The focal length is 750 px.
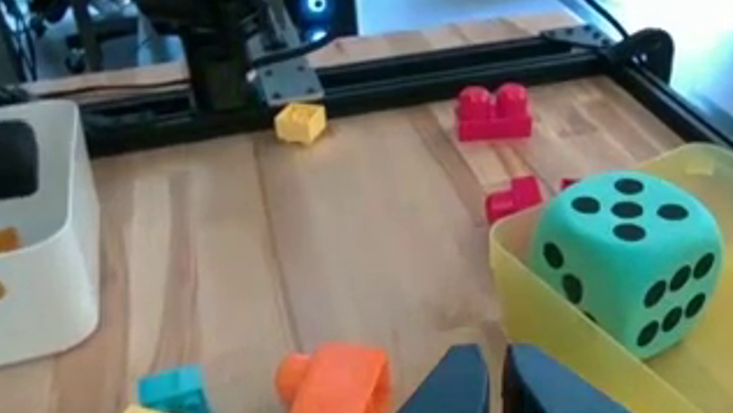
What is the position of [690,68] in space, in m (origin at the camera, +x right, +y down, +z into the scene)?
(1.195, -0.509, 2.721)

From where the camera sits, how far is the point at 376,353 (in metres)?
0.398

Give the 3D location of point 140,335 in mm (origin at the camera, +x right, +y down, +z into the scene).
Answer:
(-139, 80, 476)

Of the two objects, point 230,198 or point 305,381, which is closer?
point 305,381

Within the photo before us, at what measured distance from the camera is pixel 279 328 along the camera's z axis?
469mm

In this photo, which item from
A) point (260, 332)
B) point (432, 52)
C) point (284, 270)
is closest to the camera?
point (260, 332)

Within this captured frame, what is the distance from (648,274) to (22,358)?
0.362 m

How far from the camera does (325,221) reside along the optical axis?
56.3cm

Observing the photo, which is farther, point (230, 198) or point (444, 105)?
point (444, 105)

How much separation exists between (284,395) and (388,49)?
484 mm

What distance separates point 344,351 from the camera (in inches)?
15.81

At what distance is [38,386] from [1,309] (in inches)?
1.94

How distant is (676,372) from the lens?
410mm

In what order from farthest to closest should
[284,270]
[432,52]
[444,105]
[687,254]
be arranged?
[432,52], [444,105], [284,270], [687,254]

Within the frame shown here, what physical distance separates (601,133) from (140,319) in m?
0.402

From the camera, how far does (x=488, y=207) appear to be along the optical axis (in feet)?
1.727

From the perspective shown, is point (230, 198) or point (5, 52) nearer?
point (230, 198)

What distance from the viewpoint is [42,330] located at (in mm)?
455

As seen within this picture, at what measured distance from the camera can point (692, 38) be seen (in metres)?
2.961

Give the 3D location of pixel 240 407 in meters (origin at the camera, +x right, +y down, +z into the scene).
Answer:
(-0.069, 0.111, 0.418)

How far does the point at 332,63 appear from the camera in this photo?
78.3 cm

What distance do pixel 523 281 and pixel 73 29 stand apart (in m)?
2.236

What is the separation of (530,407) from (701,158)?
0.462 m
